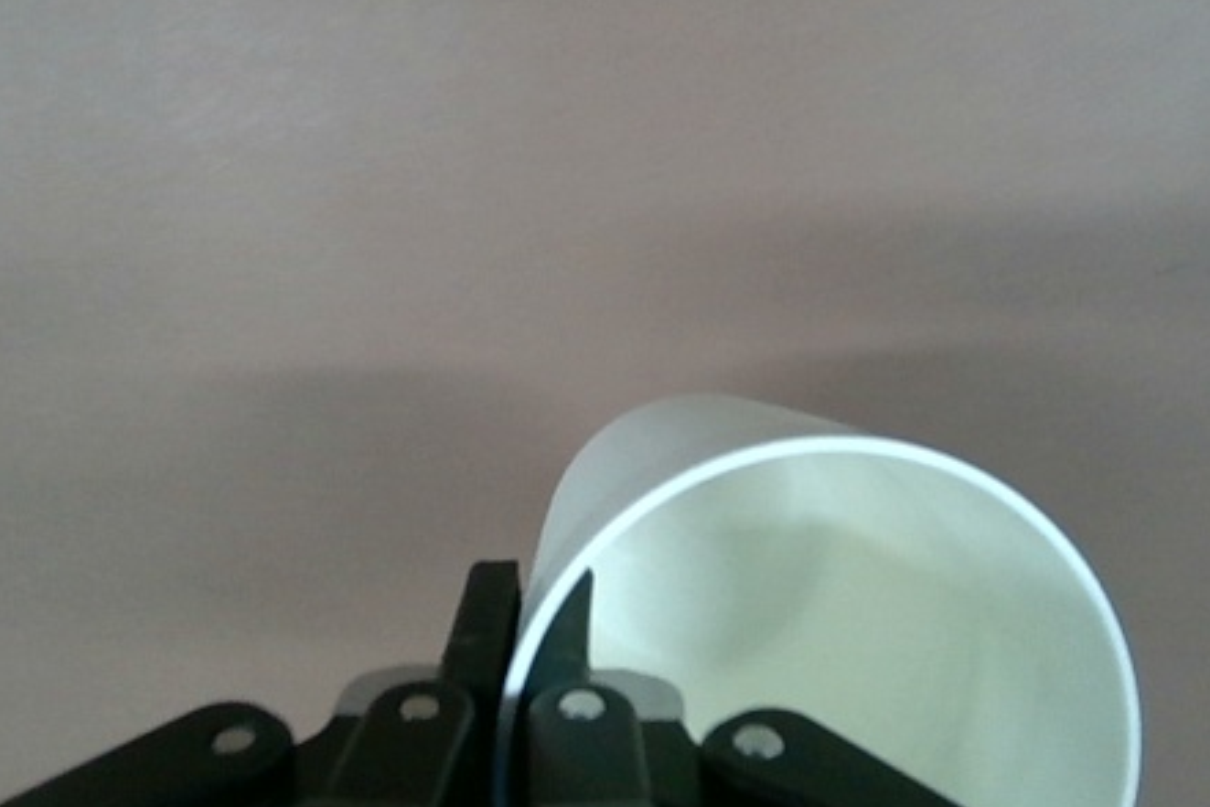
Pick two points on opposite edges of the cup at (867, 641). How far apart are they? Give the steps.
Real size ≈ 7.7 cm
Endpoints: (516, 648), (1120, 636)
Size in pixels = √((1120 − 516)² + (648 − 636)²) = 604 px
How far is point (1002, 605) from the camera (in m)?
0.156
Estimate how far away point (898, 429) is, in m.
0.308
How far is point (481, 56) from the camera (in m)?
0.296
